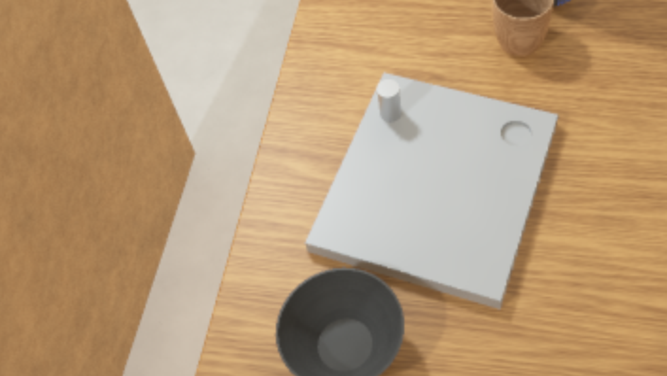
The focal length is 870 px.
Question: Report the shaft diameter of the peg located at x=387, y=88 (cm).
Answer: 1.8

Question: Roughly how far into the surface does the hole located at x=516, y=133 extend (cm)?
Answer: 0.5

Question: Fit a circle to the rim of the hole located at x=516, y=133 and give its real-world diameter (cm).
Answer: 2.5

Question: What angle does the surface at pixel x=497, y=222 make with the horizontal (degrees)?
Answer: 0

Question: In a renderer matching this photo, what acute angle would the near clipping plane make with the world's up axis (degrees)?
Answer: 58

